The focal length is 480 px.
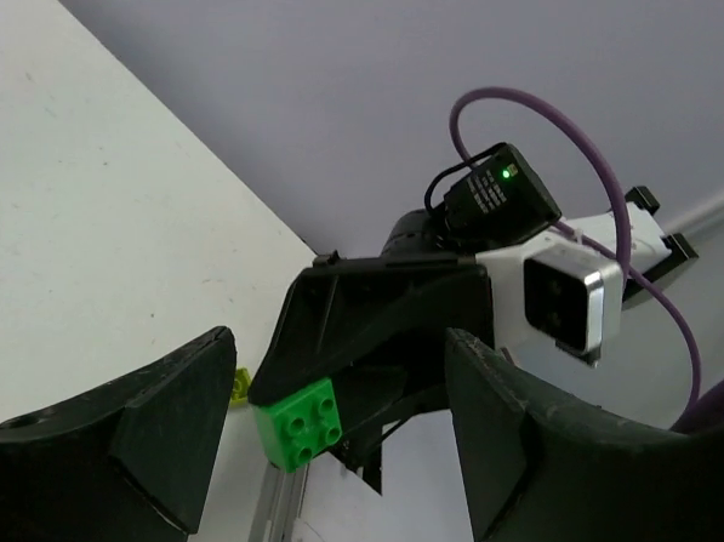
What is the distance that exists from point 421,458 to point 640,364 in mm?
537

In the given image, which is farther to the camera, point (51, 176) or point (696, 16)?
point (696, 16)

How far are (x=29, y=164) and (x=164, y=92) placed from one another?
1.067ft

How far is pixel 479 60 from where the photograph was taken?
0.669 meters

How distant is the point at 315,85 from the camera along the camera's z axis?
2.282 feet

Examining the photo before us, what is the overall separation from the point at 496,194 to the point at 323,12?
48.4 cm

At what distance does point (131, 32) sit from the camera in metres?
0.664

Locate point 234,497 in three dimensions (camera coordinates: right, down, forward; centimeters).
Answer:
(-11.1, 19.8, 40.7)

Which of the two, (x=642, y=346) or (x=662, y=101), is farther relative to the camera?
(x=642, y=346)

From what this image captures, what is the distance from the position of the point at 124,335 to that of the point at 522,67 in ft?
1.998

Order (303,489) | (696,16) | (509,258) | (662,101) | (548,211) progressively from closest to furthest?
(509,258)
(548,211)
(303,489)
(696,16)
(662,101)

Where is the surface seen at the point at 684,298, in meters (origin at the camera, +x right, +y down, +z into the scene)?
(0.562, 0.049, 0.829)

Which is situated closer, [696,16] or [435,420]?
[696,16]

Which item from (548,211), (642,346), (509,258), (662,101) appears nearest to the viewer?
(509,258)

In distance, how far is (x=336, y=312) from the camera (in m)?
0.239

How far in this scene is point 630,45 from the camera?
0.651 metres

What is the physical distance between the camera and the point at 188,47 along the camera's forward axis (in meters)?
0.673

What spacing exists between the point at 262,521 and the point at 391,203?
520 millimetres

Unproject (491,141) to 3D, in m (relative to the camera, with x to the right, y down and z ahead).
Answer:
(0.195, -0.195, 0.723)

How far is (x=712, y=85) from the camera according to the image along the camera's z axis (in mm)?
674

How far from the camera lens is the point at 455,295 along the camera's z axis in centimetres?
23.3

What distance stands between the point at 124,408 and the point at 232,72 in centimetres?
69.8

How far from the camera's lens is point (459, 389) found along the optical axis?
125 mm
